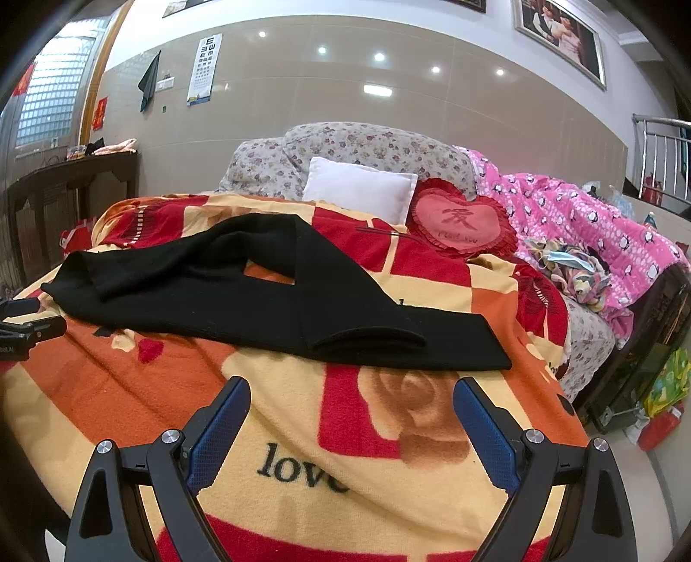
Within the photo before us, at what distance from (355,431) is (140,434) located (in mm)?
153

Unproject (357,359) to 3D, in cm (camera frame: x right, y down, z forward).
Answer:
(0.9, 4.6, 23.2)

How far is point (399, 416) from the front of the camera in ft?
0.619

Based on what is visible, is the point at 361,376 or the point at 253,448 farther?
the point at 361,376

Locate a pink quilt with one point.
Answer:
[583, 225]

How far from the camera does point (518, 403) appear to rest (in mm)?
202

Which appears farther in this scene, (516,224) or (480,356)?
(516,224)

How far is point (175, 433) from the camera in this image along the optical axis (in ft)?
0.213

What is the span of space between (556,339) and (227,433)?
2.017 ft

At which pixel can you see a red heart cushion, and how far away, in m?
(462, 221), 0.850 m

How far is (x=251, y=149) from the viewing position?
0.964 metres

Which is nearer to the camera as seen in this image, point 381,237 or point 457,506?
point 457,506

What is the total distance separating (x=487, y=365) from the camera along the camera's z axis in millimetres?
236

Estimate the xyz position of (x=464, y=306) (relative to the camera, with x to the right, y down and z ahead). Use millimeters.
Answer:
(160, -1, 341)

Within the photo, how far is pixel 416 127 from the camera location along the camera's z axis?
1153mm

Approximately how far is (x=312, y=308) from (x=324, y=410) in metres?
0.111

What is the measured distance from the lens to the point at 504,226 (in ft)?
2.811

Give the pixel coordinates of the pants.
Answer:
(259, 303)

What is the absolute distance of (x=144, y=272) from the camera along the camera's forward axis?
0.249m

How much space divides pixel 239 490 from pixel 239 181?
1.156m
